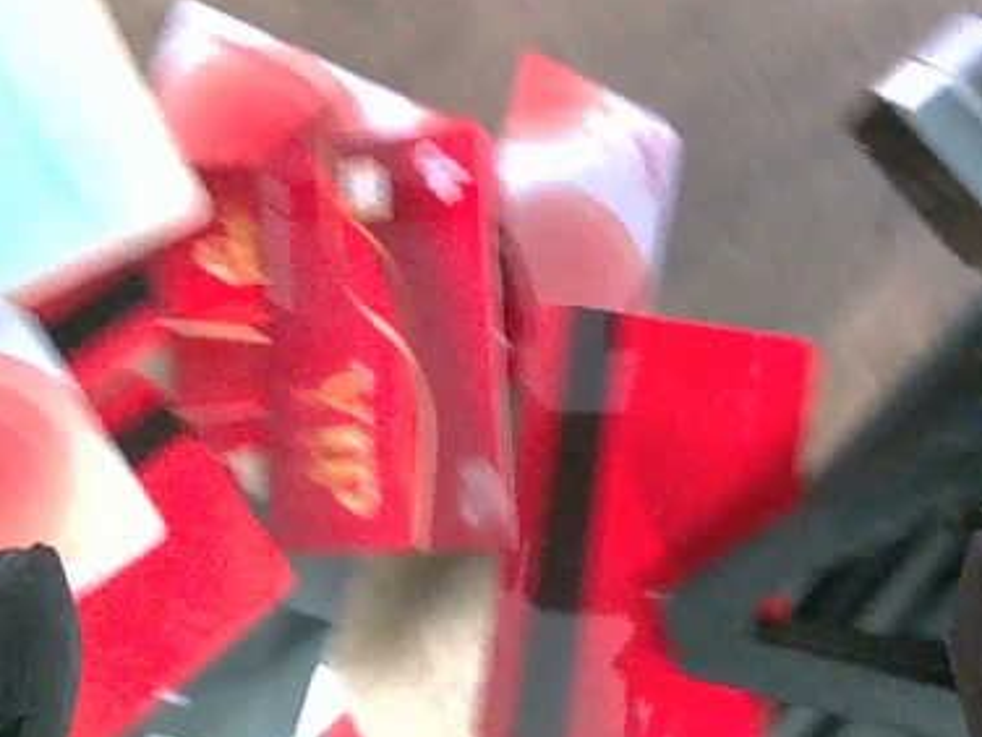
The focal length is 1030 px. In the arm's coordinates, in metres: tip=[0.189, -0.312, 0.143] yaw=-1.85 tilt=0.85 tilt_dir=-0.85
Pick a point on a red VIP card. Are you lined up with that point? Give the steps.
Red VIP card: pixel (664, 424)
Going straight down, the gripper lands at: (174, 544)
Gap right in the image ≈ 0.075 m
Gap up in the image ≈ 0.022 m
Image right, in the arm's axes = (cos(yaw), sin(yaw)) = (cos(-1.85), sin(-1.85)) = (-0.276, -0.961)
Image up, in the arm's axes = (-sin(yaw), cos(yaw)) = (0.961, -0.276)
Move = gap right * image right + gap up * image up = 0.075 * (-0.276, -0.961) + 0.022 * (0.961, -0.276) = (0.000, -0.078) m
Goal = tip + move = (0.189, -0.312) + (0.000, -0.078) = (0.189, -0.390) m
Distance to move = sqrt(0.000^2 + (-0.078)^2) = 0.078 m
Lined up (within 0.02 m)? 0.078 >= 0.02, so no
